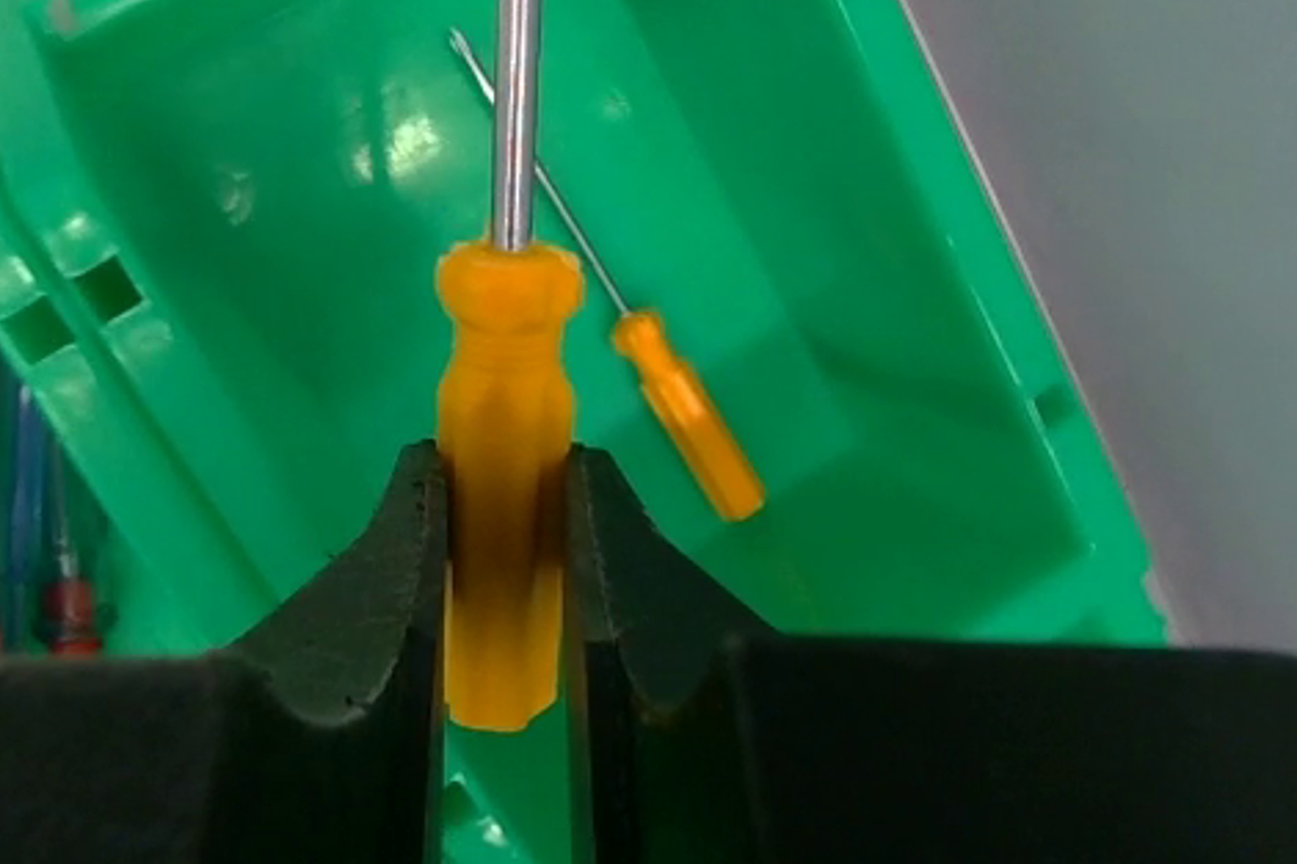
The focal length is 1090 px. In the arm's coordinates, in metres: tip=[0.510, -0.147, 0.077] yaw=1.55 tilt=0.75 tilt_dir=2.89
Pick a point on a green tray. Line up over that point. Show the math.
Green tray: pixel (9, 186)
Spot straight below the gripper: (503, 473)
Error right in the picture ≈ -0.063 m
Error up in the picture ≈ 0.040 m
Picture right, in the arm's axes = (cos(yaw), sin(yaw)) = (cos(1.55), sin(1.55)) = (0.021, 1.000)
Picture up, in the arm's axes = (-sin(yaw), cos(yaw)) = (-1.000, 0.021)
Move = error right * picture right + error up * picture up = -0.063 * (0.021, 1.000) + 0.040 * (-1.000, 0.021) = (-0.041, -0.062) m
New position = tip + move = (0.510, -0.147) + (-0.041, -0.062) = (0.469, -0.209) m
Length of the move = sqrt((-0.041)^2 + (-0.062)^2) = 0.074 m
Already lined up (within 0.02 m)? 0.074 >= 0.02, so no
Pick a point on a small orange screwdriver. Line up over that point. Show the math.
Small orange screwdriver: pixel (688, 418)
Spot straight below the gripper: (503, 473)
Error right in the picture ≈ 0.054 m
Error up in the picture ≈ -0.010 m, after correcting for the viewing angle (in raw pixels, the point is above the landing spot)
Picture right, in the arm's axes = (cos(yaw), sin(yaw)) = (cos(1.55), sin(1.55)) = (0.021, 1.000)
Picture up, in the arm's axes = (-sin(yaw), cos(yaw)) = (-1.000, 0.021)
Move = error right * picture right + error up * picture up = 0.054 * (0.021, 1.000) + (-0.010) * (-1.000, 0.021) = (0.011, 0.054) m
New position = tip + move = (0.510, -0.147) + (0.011, 0.054) = (0.521, -0.093) m
Length of the move = sqrt(0.011^2 + 0.054^2) = 0.055 m
Already lined up (within 0.02 m)? 0.055 >= 0.02, so no
